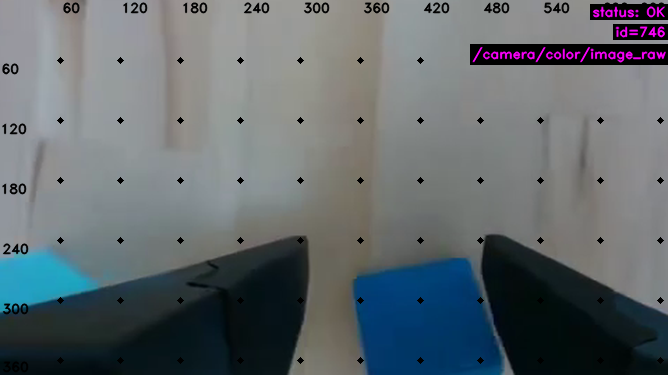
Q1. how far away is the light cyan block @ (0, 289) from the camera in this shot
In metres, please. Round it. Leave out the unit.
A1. 0.09

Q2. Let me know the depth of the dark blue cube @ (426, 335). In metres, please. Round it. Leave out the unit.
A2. 0.10

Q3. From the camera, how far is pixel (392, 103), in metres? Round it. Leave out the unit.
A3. 0.12

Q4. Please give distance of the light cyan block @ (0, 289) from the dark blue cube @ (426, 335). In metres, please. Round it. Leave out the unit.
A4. 0.09

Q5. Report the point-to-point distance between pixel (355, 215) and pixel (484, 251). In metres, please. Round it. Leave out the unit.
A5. 0.03

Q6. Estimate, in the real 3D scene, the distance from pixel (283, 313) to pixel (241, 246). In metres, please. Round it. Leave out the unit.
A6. 0.04

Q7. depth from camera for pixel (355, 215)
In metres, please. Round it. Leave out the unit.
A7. 0.12

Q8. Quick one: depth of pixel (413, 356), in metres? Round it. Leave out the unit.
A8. 0.10

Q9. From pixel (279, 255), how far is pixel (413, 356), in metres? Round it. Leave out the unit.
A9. 0.04

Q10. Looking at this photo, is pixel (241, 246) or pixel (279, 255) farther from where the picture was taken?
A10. pixel (241, 246)

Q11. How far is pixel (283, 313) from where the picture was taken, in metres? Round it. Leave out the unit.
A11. 0.08

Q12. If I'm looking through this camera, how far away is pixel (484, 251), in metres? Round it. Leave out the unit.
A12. 0.10

